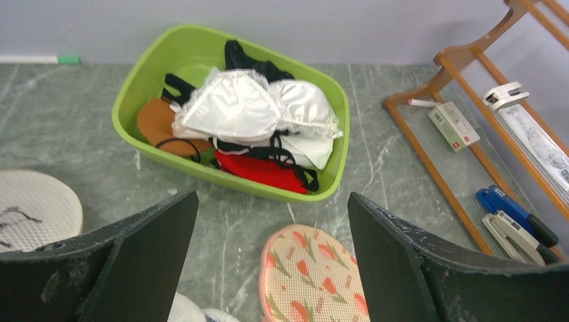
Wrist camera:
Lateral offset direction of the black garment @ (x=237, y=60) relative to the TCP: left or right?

Left, that's it.

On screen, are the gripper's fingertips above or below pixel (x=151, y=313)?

In the picture, the gripper's fingertips are above pixel (x=151, y=313).

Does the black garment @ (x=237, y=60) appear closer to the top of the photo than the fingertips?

Yes.

